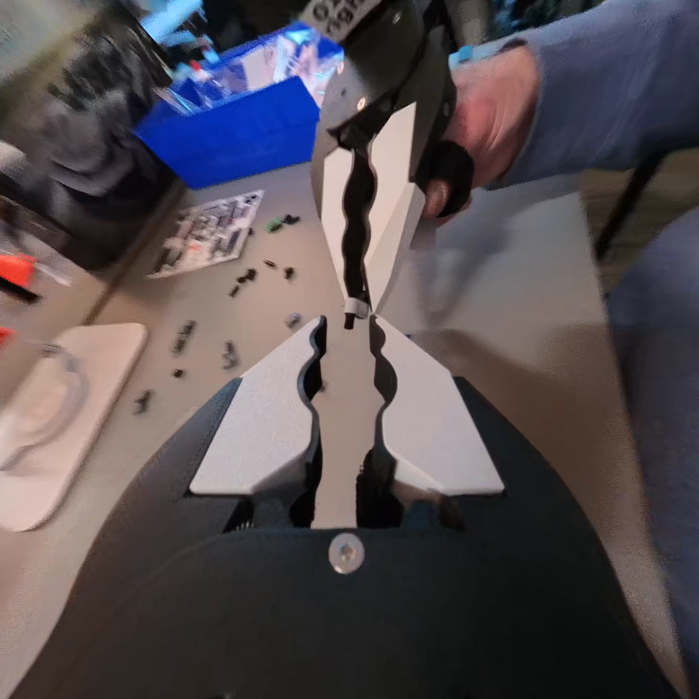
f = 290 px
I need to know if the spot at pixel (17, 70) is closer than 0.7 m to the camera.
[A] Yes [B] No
A
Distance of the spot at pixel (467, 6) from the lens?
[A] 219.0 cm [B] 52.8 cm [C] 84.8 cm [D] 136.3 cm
D
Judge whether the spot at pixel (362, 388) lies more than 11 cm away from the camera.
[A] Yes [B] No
A
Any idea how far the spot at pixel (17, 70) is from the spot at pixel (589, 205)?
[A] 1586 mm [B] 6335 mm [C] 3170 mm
A
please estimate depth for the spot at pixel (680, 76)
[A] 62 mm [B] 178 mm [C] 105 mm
B
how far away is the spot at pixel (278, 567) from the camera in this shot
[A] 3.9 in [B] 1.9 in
B
